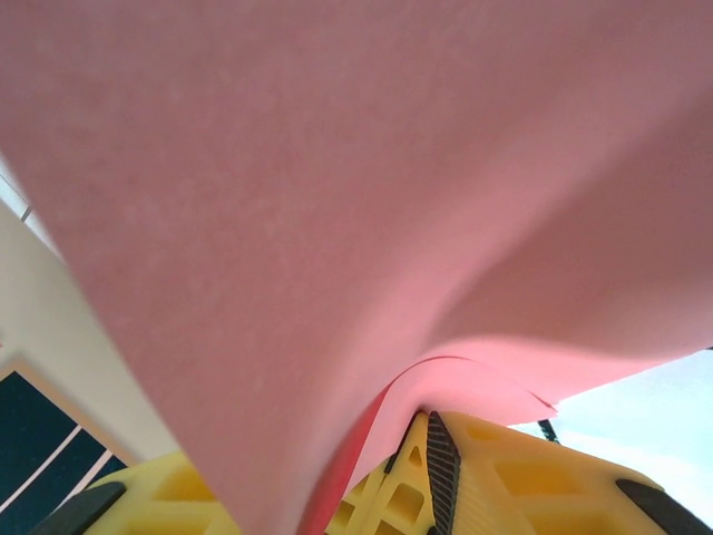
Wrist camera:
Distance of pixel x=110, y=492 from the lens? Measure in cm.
6.2 cm
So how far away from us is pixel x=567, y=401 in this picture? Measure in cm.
11.1 cm
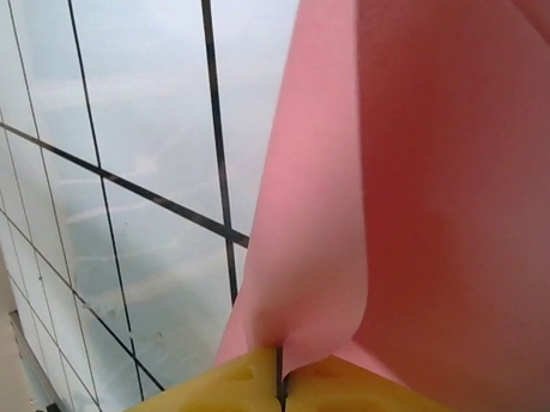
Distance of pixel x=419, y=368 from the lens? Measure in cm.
8.7 cm
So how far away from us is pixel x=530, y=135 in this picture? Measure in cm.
6.1 cm
